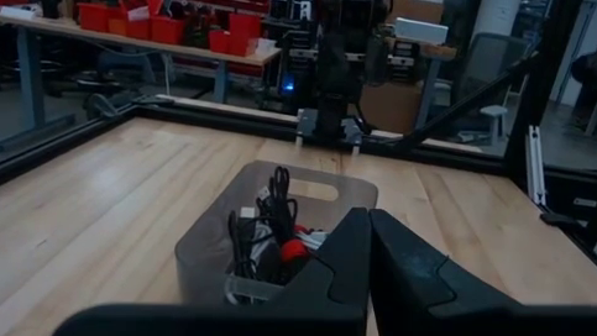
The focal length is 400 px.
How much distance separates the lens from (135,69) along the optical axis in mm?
3928

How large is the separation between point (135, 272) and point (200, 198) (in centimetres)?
16.2

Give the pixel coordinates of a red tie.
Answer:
(293,250)

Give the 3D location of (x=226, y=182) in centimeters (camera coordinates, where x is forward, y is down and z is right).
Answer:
(58.6, 2.0, -10.1)

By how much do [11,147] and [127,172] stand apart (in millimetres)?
2901

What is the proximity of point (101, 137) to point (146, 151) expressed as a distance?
0.295 feet

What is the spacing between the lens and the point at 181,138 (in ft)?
2.365

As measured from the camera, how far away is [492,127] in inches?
106.66

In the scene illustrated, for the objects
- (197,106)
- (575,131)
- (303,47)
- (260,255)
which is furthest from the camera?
(575,131)

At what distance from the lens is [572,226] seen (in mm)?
577

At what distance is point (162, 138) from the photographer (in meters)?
0.709

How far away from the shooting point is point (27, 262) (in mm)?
378

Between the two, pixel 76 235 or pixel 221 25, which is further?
pixel 221 25

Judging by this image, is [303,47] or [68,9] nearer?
[303,47]

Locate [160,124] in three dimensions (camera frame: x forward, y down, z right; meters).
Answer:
(0.775, -0.083, -0.257)

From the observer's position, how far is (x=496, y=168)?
2.510ft

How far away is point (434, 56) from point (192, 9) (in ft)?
4.979

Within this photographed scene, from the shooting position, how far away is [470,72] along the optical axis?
3.033m
